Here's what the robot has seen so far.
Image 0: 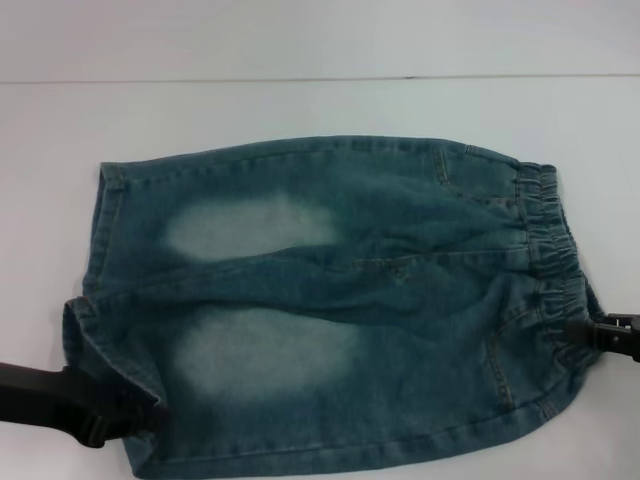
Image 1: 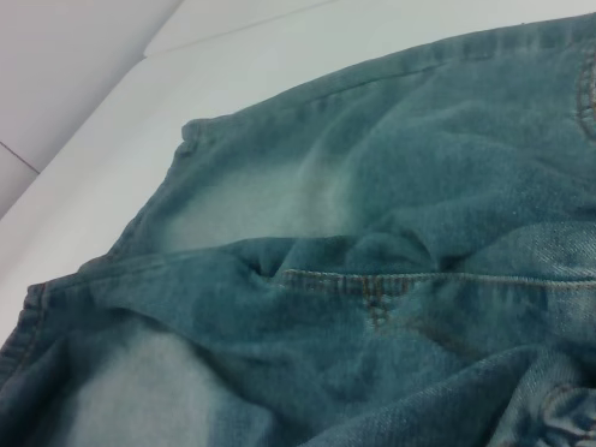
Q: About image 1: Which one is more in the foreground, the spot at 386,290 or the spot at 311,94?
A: spot at 386,290
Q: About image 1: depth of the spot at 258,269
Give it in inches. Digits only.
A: 14.8
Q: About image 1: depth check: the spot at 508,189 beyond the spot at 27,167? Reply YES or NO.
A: NO.
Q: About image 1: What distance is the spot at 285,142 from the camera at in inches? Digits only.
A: 20.0
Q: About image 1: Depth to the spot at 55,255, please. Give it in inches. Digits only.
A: 26.4
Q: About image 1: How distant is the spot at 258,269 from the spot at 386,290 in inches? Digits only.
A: 3.3
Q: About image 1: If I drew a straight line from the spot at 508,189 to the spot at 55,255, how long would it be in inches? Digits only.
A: 19.3
